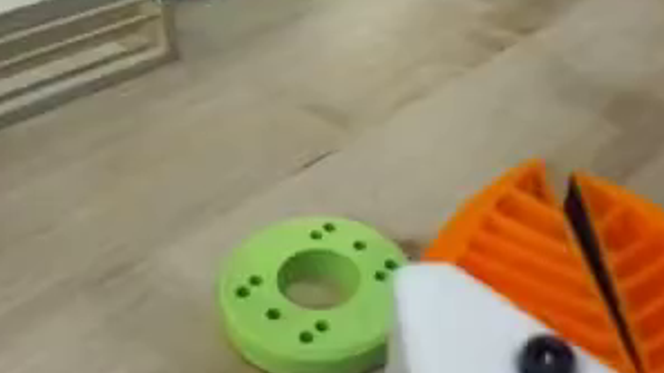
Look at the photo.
Query: From where the camera sits, does point 414,25 lie nearer than point 329,262? Return a boolean.
Result: false
Query: So how far away from us is point 401,52 in this picture in mm? Roughly is fine. Number only.
Result: 566
Query: Point 629,39 or point 153,371, which one's closer?
Result: point 153,371
Query: Point 358,371 closer than 500 millimeters to the lens? Return a boolean.
Result: true
